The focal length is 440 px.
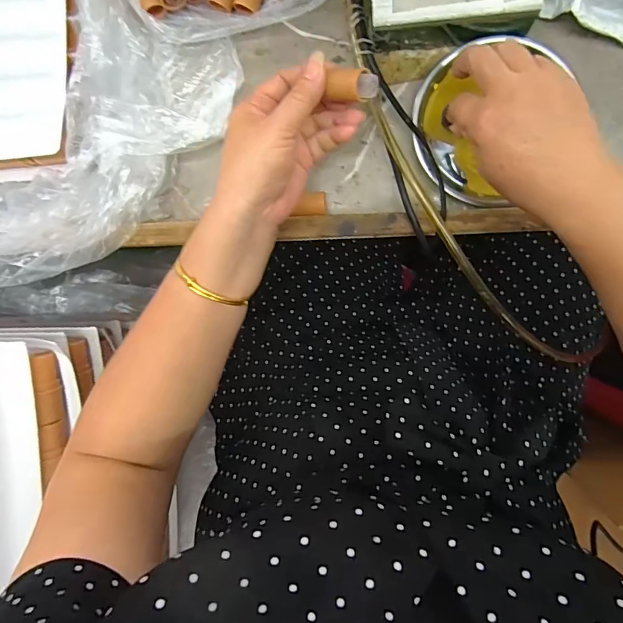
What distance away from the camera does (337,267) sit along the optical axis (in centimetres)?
48.8

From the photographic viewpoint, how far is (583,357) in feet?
1.50

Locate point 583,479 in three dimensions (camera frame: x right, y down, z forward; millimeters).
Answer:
(417, 251, 692)

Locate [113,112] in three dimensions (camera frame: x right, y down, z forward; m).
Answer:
(-0.152, -0.155, 0.327)

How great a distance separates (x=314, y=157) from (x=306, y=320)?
0.19 m

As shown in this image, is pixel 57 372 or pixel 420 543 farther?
pixel 57 372

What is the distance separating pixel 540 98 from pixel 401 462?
249 millimetres

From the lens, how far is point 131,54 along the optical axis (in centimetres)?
34.7

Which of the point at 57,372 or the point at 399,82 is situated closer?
the point at 399,82

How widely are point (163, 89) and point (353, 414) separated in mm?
318

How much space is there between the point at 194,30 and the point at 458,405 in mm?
376

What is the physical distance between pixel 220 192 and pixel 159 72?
16.9 centimetres

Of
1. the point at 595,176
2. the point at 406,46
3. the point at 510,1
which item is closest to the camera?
the point at 595,176

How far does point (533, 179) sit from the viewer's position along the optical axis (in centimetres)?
25.9

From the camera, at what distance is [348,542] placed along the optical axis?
7.66 inches

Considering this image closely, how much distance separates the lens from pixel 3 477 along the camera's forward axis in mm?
384

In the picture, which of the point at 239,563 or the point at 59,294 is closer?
the point at 239,563

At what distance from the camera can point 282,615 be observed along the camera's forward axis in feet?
0.61

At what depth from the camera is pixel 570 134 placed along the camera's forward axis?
24.7 centimetres

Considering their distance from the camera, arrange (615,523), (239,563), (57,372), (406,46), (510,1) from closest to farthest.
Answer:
(239,563) < (510,1) < (406,46) < (57,372) < (615,523)

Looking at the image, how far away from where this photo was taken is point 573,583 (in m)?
0.18

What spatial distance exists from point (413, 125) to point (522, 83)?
9.9 centimetres

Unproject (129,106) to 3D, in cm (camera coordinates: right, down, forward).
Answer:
(-14.2, -16.2, 33.0)
